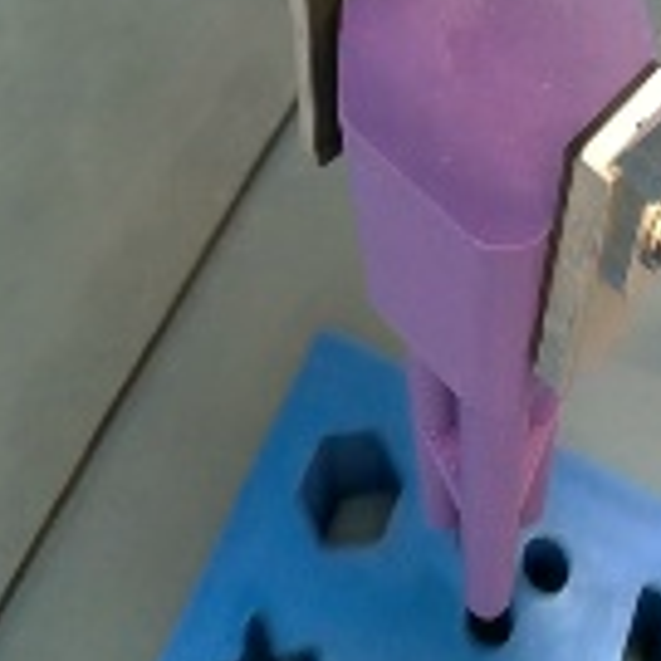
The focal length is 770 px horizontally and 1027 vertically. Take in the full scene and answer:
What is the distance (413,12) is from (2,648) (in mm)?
312

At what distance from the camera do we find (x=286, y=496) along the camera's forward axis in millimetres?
313

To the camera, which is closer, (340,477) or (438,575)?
(438,575)

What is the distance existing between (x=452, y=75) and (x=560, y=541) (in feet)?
0.59

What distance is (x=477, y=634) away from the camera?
0.30 metres

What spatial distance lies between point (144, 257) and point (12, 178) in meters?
0.07

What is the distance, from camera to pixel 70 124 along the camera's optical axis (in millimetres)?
394

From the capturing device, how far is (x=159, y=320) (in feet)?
1.37

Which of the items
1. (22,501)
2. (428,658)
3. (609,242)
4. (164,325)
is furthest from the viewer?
(164,325)

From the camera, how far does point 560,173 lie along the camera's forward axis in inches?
5.39

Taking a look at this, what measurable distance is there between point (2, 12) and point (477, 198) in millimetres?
311

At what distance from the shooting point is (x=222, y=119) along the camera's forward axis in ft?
1.46

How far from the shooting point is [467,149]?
0.14 m

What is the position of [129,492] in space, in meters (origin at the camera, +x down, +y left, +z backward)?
(0.060, 0.097, -0.384)

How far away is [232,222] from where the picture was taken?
0.45 m

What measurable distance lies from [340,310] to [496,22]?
10.16 inches

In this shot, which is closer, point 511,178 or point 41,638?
point 511,178

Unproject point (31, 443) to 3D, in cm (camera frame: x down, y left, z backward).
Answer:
(4.0, 14.1, -37.6)

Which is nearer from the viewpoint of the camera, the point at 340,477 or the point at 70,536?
the point at 340,477

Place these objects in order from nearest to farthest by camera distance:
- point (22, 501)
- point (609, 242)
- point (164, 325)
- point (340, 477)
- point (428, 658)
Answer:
point (609, 242) < point (428, 658) < point (340, 477) < point (22, 501) < point (164, 325)

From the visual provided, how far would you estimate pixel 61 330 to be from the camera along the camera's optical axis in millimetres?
386

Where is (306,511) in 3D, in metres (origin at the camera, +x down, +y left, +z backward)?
(0.057, 0.010, -0.319)
